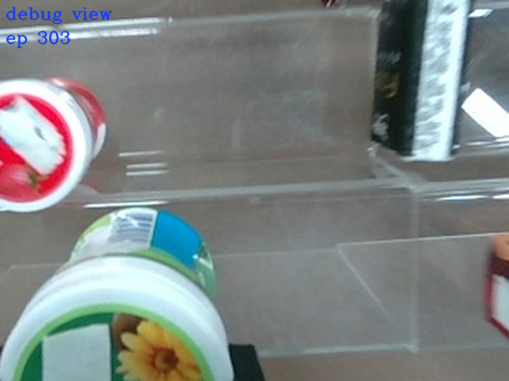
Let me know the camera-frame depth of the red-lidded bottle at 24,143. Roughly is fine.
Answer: 24 cm
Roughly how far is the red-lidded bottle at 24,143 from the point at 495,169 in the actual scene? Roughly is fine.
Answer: 24 cm
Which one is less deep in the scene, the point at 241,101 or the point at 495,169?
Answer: the point at 495,169
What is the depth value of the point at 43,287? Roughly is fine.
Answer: 14 cm
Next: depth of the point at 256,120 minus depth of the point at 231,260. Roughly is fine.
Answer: 13 cm
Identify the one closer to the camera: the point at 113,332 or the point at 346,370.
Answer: the point at 113,332
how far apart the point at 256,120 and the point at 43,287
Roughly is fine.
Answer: 29 cm
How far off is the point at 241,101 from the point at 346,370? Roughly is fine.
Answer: 21 cm
